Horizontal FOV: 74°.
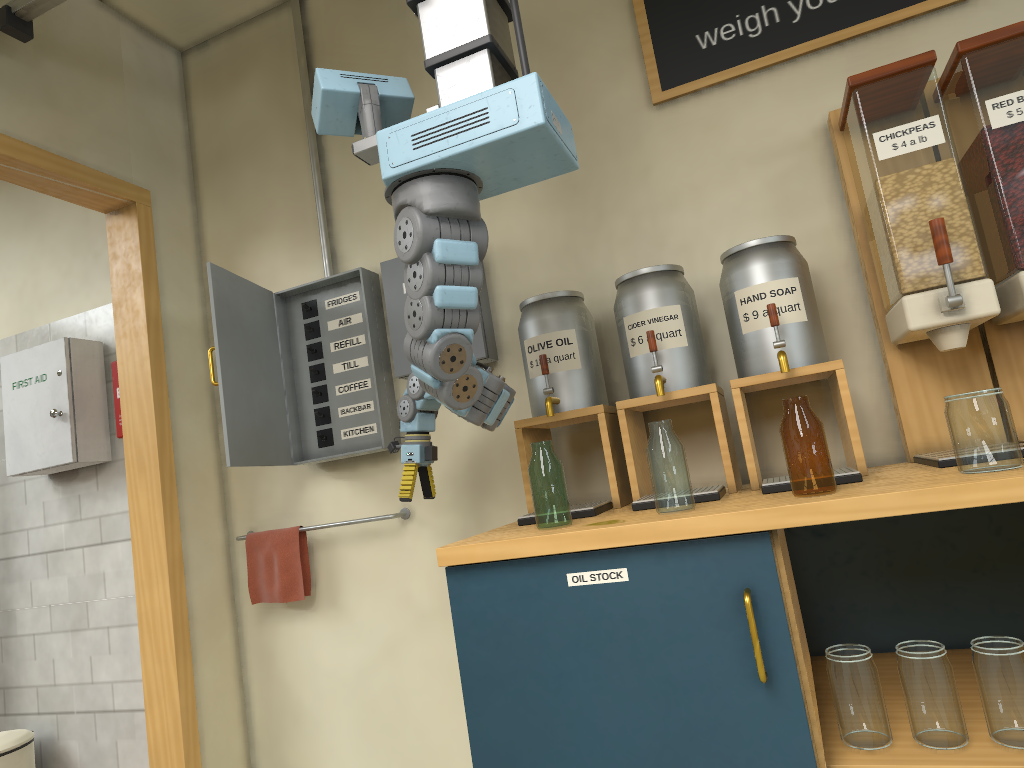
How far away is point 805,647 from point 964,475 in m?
0.484

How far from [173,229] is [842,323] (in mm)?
2139

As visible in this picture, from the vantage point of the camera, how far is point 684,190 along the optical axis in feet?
5.970

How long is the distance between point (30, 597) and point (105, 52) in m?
2.048

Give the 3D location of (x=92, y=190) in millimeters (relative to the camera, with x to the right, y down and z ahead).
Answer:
(-1300, -600, 2091)

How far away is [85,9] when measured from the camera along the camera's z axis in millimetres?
2182

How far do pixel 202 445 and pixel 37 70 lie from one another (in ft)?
3.996

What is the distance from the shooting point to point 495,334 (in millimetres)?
1994

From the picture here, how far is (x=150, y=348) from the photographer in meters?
2.146

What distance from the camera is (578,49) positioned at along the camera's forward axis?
1.959 meters

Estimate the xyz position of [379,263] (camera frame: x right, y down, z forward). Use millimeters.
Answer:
(-424, -386, 2159)

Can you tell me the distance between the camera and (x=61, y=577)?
2588mm

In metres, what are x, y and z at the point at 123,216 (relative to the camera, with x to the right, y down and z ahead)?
(-1.279, -0.552, 2.222)

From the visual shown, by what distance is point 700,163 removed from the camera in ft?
5.935

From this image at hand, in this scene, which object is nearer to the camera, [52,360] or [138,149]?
[138,149]

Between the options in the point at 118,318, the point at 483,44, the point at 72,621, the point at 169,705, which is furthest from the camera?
the point at 72,621

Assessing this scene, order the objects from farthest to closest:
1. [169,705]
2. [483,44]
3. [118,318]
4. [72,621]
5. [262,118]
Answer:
[72,621], [262,118], [118,318], [169,705], [483,44]

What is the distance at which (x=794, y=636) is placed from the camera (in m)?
1.085

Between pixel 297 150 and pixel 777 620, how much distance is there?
2.062 m

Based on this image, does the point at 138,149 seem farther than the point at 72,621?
No

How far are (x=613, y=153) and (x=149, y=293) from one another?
1528 mm

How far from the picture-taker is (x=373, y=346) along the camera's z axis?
2.040 metres
